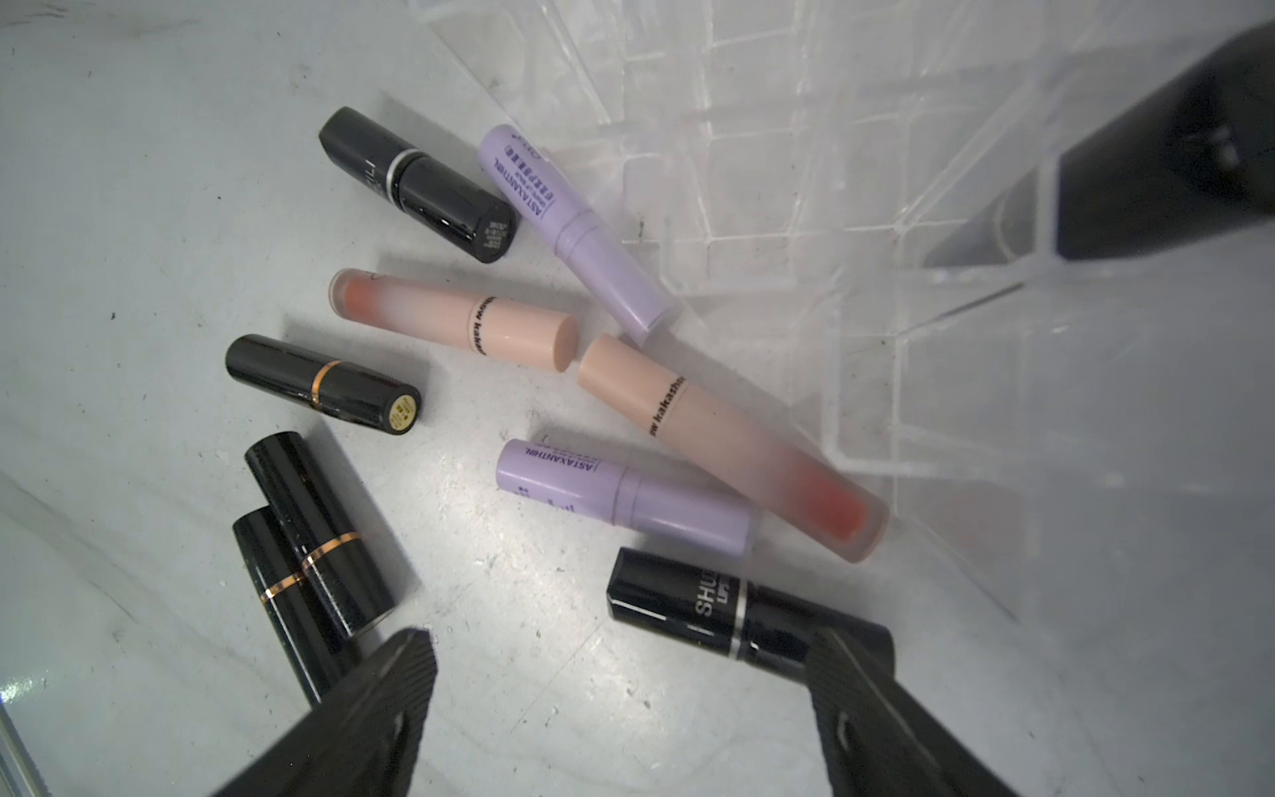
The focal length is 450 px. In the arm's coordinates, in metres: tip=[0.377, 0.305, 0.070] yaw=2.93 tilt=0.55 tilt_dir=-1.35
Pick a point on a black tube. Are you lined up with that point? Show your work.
Black tube: at (718, 607)
Spot straight below the gripper: (651, 591)
Offset right in the image ≈ 0.018 m
Offset up in the image ≈ -0.003 m
Image right, in the arm's axes = (cos(yaw), sin(yaw)) = (cos(2.93), sin(2.93)) = (-0.978, 0.210)
Image up, in the arm's axes = (-sin(yaw), cos(yaw)) = (-0.210, -0.978)
Move = offset right × image right + offset up × image up = 0.018 × (-0.978, 0.210) + (-0.003) × (-0.210, -0.978) = (-0.017, 0.007) m
Goal = tip + move = (0.377, 0.305) + (-0.017, 0.007) = (0.360, 0.312) m
Distance to move = √((-0.017)² + 0.007²) = 0.018 m
Lined up (within 0.02 m)? 0.018 < 0.02, so yes
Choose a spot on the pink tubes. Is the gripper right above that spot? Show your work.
Pink tubes: at (477, 325)
Spot straight below the gripper: (651, 591)
Offset right in the image ≈ -0.058 m
Offset up in the image ≈ 0.074 m
Image right, in the arm's axes = (cos(yaw), sin(yaw)) = (cos(2.93), sin(2.93)) = (-0.978, 0.210)
Image up, in the arm's axes = (-sin(yaw), cos(yaw)) = (-0.210, -0.978)
Move = offset right × image right + offset up × image up = -0.058 × (-0.978, 0.210) + 0.074 × (-0.210, -0.978) = (0.041, -0.085) m
Goal = tip + move = (0.377, 0.305) + (0.041, -0.085) = (0.418, 0.220) m
Distance to move = √(0.041² + (-0.085)²) = 0.094 m
Lined up (within 0.02 m)? 0.094 ≥ 0.02, so no
